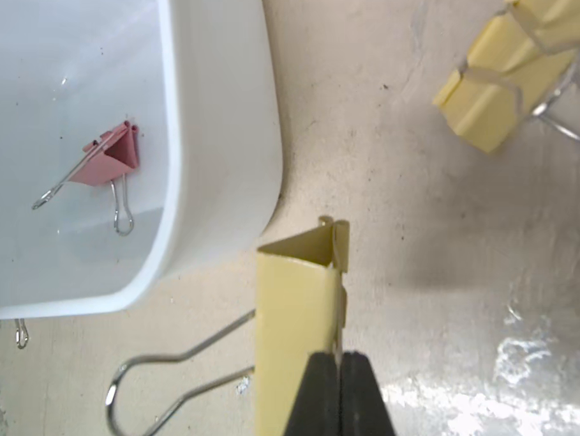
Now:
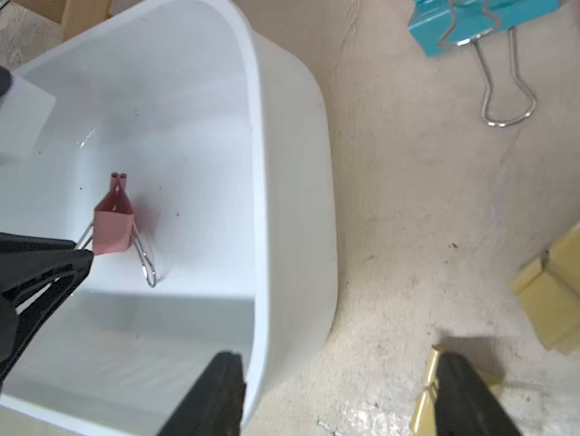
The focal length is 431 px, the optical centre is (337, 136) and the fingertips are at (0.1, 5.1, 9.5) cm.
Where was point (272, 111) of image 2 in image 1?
out of view
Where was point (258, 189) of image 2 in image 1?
[165, 37]
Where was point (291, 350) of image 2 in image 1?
[219, 204]
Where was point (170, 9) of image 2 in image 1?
out of view
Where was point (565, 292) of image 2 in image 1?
[485, 93]
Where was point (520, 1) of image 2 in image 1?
out of view
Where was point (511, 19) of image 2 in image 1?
out of view
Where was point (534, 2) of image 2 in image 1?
out of view
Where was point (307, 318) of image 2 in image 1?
[241, 179]
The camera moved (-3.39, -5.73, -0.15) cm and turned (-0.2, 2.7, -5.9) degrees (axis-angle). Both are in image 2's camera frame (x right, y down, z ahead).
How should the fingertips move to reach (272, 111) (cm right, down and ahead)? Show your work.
Same point in image 1: out of view, so can't triangulate
Estimated depth ≈ 15.1 cm
Right of the camera = (x − centre x) × depth / focal length = (272 − 337) × 15.1 / 431 = -2.3 cm
Down from the camera = (y − centre y) × depth / focal length = (111 − 136) × 15.1 / 431 = -0.9 cm
From the fingertips = (right, down, depth) − fingertips = (-2.3, -0.9, 15.1) − (0.1, 5.1, 9.5) = (-2.4, -6.0, 5.6) cm
Between the fingers? no
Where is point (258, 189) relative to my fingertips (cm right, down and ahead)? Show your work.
Same point in image 1: (165, 37)
Lens distortion: small
With the camera's turn undone = (165, 37) rotated by (0.2, -2.7, 5.9) degrees = (152, 15)
Parallax in y = 15 − 189 = -174 px
Pixels from centre = 15 − 136 = -121 px
Depth = (focal length × move down − pixels from centre × move ahead) / parallax = (431 × (-5.73) − (-121) × (-0.15)) / (-174) = (-2469.63 − 18.15) / (-174) = -2487.78 / (-174) = 14.3 cm
Right of the camera ≈ -2.6 cm
Down from the camera ≈ 1.6 cm
From the fingertips = (right, down, depth) − fingertips = (-2.6, 1.6, 14.3) − (0.1, 5.1, 9.5) = (-2.7, -3.5, 4.8) cm
Between the fingers? no
